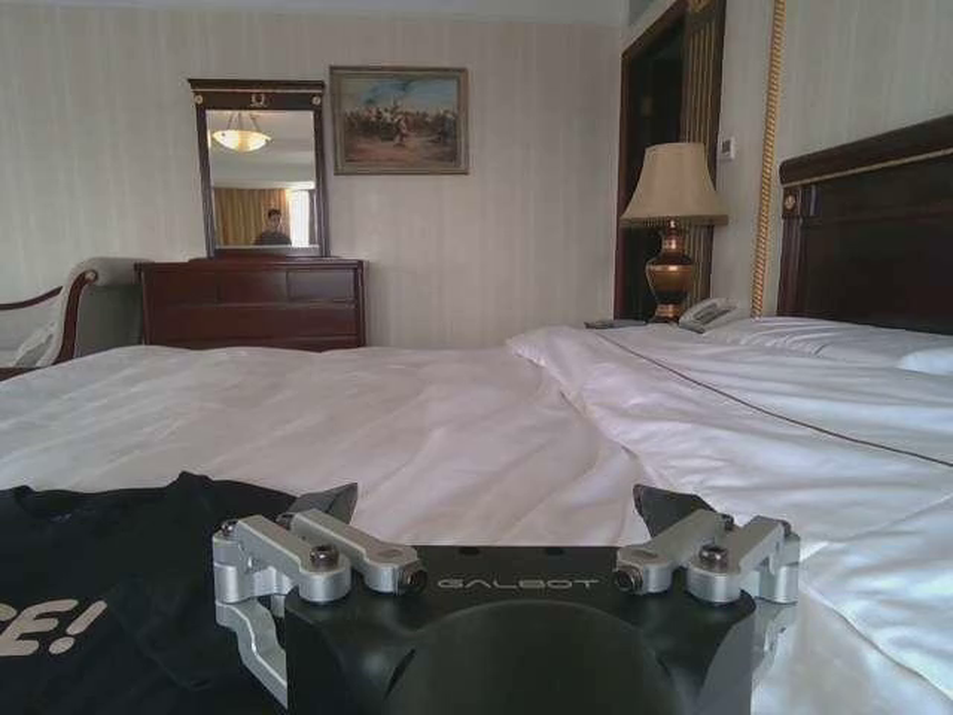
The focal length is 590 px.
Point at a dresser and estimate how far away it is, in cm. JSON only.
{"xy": [270, 301], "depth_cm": 308.9}
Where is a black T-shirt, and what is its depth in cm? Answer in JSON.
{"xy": [110, 629], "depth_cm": 40.1}
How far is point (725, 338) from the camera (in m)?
1.63
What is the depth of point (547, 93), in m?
3.53
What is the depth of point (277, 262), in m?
3.07
